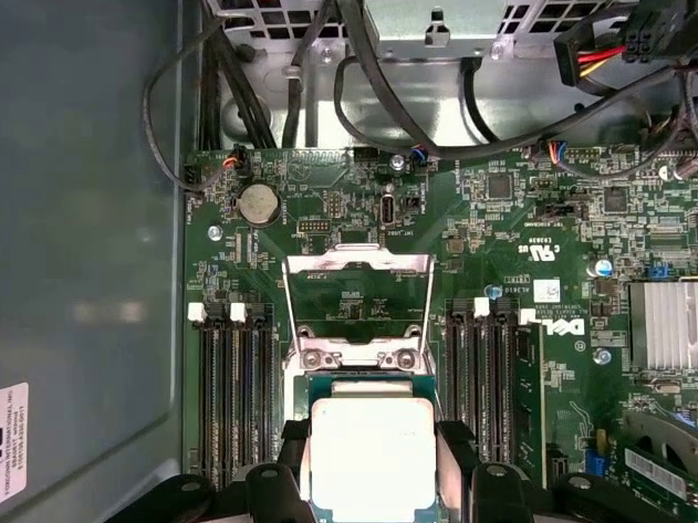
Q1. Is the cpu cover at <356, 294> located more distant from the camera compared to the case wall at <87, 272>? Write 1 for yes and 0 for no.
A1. 1

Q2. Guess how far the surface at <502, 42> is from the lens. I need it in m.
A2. approximately 0.241 metres

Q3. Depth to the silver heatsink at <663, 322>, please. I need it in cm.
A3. approximately 20.7 centimetres

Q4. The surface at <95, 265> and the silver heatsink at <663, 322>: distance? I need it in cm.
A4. approximately 24.8 centimetres

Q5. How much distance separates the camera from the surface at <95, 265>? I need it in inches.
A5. approximately 6.1 inches

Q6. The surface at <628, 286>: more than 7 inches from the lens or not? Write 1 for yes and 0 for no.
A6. 1

